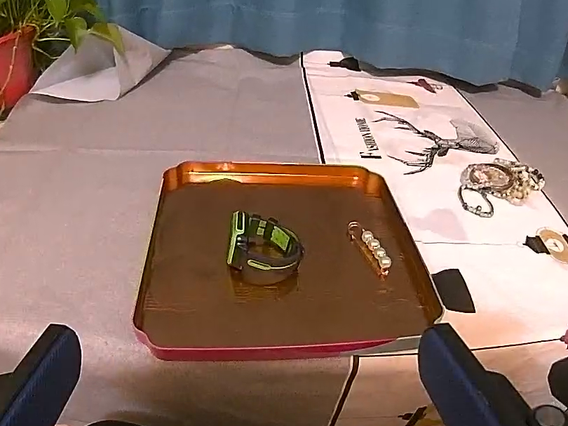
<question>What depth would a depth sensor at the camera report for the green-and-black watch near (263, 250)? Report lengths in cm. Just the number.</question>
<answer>41.1</answer>
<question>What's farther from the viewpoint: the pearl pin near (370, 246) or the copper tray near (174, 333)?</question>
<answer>pearl pin</answer>
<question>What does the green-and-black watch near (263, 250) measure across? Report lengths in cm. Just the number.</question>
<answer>6.7</answer>
